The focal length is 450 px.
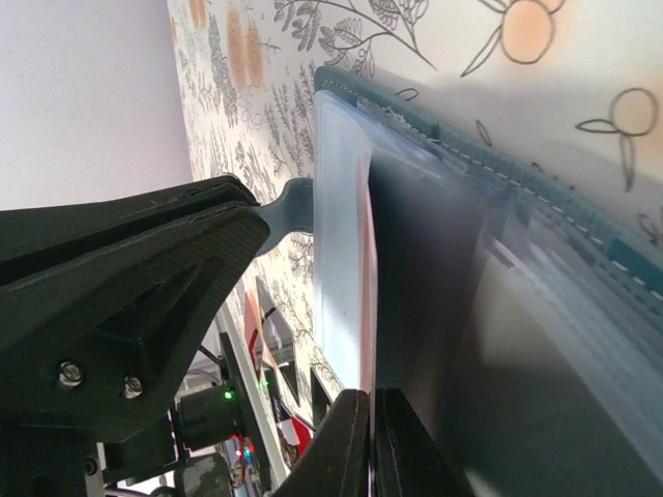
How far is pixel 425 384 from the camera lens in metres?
0.109

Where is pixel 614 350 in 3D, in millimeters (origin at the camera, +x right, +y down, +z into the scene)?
(38, 14, 57)

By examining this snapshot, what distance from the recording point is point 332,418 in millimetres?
77

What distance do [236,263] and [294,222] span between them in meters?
0.035

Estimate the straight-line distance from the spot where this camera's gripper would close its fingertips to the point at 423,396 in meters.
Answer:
0.021

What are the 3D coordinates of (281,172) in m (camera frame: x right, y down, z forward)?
(-0.023, -0.036, 0.211)

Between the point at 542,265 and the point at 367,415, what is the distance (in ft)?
0.134

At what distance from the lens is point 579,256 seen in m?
0.060

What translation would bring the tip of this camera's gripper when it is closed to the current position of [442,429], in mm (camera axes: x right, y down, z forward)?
(17, 9, 10)

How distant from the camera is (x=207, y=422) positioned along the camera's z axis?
48.6 cm

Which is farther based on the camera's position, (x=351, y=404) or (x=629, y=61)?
(x=351, y=404)

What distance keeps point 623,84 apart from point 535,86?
0.048 feet

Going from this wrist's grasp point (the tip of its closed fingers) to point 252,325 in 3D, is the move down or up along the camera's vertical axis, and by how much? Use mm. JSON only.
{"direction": "down", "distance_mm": 31}

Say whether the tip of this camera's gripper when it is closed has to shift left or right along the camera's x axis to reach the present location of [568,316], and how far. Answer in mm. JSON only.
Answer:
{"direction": "right", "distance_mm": 25}

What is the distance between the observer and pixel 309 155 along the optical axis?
0.169m

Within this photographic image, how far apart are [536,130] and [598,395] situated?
0.133 ft

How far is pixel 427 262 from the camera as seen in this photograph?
3.85 inches

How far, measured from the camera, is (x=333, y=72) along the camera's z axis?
133mm

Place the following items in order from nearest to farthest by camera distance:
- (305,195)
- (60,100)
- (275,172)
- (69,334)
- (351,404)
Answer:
(351,404) < (69,334) < (305,195) < (275,172) < (60,100)

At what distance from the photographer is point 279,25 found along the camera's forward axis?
0.568 feet

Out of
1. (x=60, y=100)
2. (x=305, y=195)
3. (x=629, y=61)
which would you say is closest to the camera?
(x=629, y=61)

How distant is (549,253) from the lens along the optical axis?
6.5cm

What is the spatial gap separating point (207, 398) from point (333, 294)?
0.397 meters

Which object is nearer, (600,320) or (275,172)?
(600,320)

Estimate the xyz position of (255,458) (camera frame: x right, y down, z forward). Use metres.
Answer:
(-0.076, 0.211, 0.451)

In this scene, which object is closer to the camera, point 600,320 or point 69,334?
point 600,320

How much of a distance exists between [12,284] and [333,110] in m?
0.091
